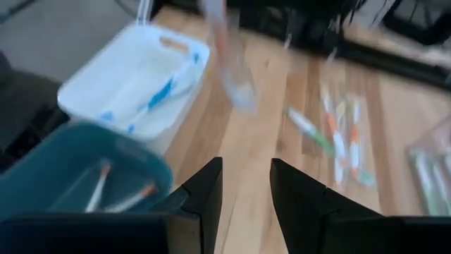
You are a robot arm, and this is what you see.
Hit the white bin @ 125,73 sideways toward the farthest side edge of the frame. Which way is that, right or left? right
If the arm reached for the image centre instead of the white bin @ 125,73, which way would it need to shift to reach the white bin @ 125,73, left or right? left
